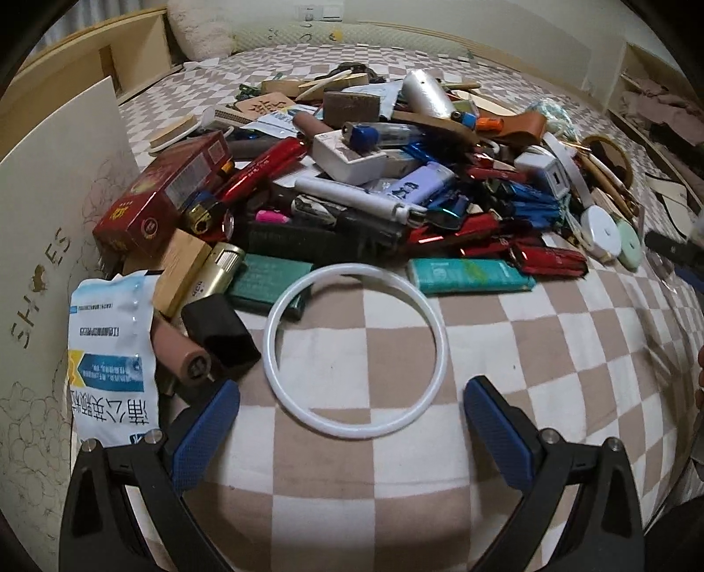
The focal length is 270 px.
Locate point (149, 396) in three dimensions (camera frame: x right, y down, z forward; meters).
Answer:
(-0.081, 0.038, 0.083)

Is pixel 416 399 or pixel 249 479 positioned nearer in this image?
pixel 249 479

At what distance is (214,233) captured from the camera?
0.425 feet

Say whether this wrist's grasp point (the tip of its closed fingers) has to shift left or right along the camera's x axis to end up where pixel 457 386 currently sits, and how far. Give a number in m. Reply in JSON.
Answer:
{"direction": "right", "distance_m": 0.049}

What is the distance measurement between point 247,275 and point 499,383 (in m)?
0.138

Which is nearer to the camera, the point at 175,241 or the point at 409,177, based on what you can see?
the point at 175,241

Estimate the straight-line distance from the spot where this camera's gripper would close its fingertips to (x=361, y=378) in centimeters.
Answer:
1.8

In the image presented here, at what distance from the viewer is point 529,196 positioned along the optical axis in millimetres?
155

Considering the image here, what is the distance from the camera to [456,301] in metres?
0.137

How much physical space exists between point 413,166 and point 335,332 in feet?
0.474

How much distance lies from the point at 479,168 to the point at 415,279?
0.121 metres

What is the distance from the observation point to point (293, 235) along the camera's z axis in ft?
0.463

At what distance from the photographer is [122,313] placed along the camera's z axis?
8.4 cm

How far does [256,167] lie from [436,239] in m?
0.119

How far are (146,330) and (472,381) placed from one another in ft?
0.443

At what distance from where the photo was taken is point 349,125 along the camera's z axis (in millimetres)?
137

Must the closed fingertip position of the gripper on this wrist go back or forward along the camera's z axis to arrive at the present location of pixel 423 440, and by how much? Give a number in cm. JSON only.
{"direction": "back", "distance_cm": 3.3}

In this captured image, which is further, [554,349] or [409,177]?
[409,177]

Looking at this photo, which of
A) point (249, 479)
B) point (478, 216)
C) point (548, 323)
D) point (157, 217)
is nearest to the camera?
point (249, 479)

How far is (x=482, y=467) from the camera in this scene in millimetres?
88

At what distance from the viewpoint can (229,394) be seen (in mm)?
96

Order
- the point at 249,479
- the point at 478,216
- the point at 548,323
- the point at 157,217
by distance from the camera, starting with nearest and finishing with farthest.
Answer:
the point at 249,479 → the point at 157,217 → the point at 548,323 → the point at 478,216

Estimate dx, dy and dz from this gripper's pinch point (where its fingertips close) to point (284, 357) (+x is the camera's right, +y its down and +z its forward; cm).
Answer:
(-2.9, -0.9, -1.1)

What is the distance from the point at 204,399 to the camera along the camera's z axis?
8.5 centimetres

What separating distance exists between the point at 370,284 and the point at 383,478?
96mm

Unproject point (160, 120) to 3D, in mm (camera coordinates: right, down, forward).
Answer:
(-313, -300, 289)

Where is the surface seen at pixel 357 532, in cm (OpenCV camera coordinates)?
(0.3, 8.8, 7.5)
